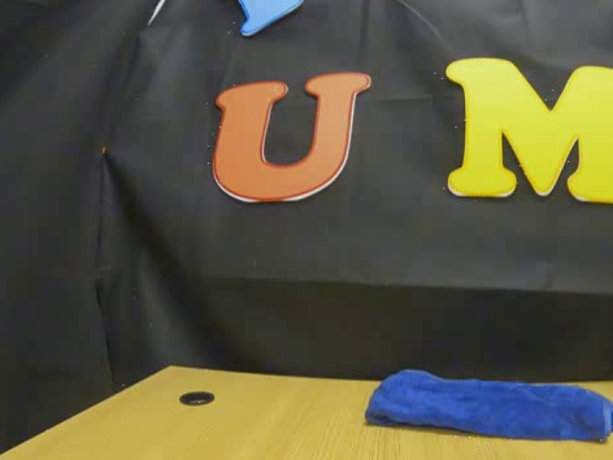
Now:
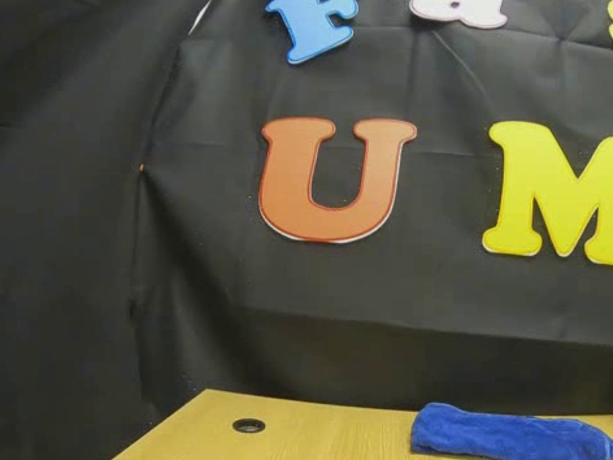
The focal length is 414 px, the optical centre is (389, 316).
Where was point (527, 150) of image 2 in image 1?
[490, 85]
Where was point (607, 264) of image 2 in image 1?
[595, 201]
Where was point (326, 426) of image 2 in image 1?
[281, 398]
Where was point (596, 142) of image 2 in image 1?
[568, 72]
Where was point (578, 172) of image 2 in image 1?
[550, 103]
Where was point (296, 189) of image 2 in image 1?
[250, 150]
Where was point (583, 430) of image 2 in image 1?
[579, 396]
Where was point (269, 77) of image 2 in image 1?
[224, 51]
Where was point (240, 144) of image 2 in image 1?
[196, 116]
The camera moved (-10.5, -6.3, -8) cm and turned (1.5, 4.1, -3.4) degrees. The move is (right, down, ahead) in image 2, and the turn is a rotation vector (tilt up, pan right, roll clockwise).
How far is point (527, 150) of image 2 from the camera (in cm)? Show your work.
Match in image 1: (490, 85)
Lens distortion: too large to triangulate
Depth: about 69.8 cm
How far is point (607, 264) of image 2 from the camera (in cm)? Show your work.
Match in image 1: (595, 201)
Lens distortion: too large to triangulate
Depth: about 68.9 cm
